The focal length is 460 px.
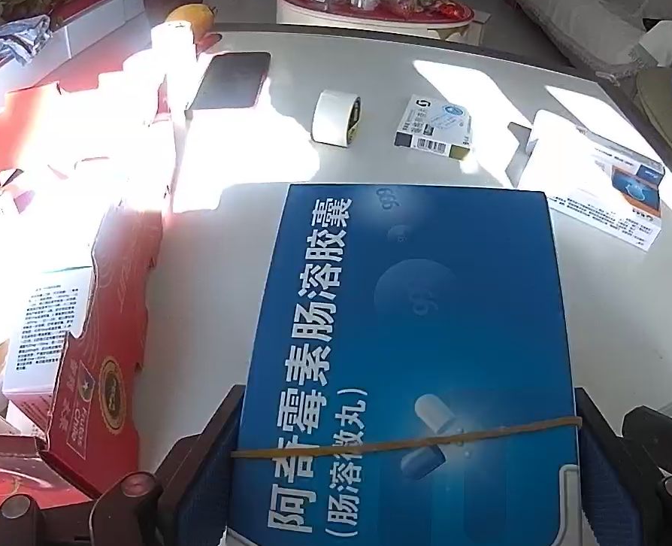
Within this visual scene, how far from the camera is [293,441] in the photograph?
0.304 ft

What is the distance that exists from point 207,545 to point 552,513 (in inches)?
2.73

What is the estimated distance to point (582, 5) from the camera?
1.752 metres

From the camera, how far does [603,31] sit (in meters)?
1.480

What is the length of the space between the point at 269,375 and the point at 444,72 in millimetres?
546

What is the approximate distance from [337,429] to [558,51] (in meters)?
2.815

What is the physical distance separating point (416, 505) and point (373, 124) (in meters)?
0.396

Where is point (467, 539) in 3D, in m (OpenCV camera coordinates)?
(0.024, 0.053, 0.077)

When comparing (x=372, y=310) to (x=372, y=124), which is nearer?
(x=372, y=310)

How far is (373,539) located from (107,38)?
8.684 feet

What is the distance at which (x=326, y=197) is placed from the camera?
0.128 meters

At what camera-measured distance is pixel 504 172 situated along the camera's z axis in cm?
38.7

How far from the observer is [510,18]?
2.740m

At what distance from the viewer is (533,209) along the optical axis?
0.387 ft

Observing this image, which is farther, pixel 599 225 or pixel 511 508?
pixel 599 225

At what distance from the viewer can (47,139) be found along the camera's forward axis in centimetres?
31.9

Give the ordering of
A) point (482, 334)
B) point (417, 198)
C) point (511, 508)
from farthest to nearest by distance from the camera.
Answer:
1. point (417, 198)
2. point (482, 334)
3. point (511, 508)

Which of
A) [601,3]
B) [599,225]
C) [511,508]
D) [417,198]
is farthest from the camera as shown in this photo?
[601,3]

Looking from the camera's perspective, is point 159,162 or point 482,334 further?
point 159,162

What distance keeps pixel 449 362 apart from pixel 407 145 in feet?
1.100

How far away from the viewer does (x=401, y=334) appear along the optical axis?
0.336ft

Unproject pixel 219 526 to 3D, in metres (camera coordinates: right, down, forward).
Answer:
(-0.026, 0.052, 0.083)

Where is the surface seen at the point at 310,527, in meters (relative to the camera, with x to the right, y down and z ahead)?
(-0.007, 0.051, 0.083)
